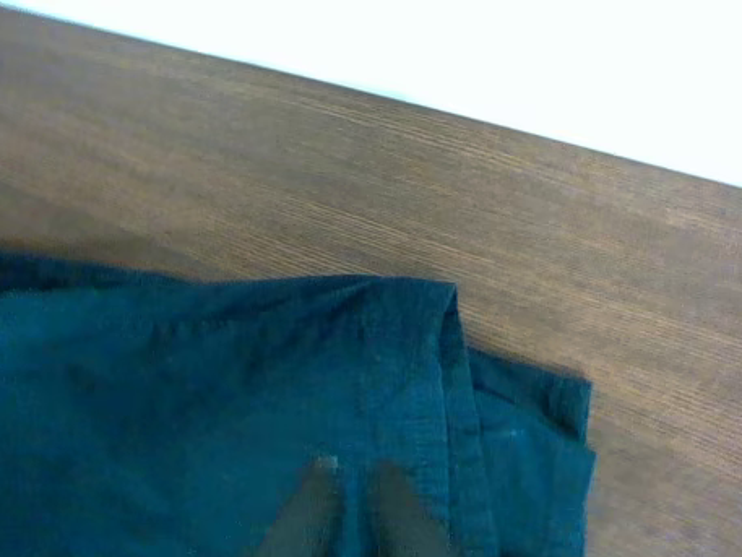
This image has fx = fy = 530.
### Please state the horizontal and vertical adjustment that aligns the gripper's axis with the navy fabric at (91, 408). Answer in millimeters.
Left 140 millimeters, down 104 millimeters.

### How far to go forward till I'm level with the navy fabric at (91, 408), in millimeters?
158 millimeters.

